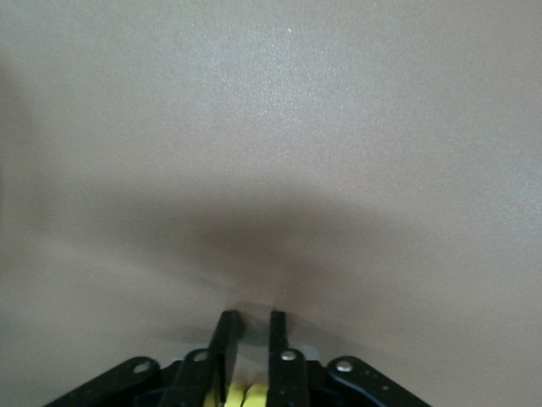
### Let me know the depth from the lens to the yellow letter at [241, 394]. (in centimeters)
about 16.4 cm

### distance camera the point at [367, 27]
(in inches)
about 5.5 in

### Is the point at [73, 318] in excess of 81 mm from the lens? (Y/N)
Y

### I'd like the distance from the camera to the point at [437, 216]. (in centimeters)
about 15.2 cm

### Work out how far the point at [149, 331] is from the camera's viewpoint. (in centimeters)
about 15.9 cm

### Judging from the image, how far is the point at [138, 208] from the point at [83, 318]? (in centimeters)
about 6.2 cm

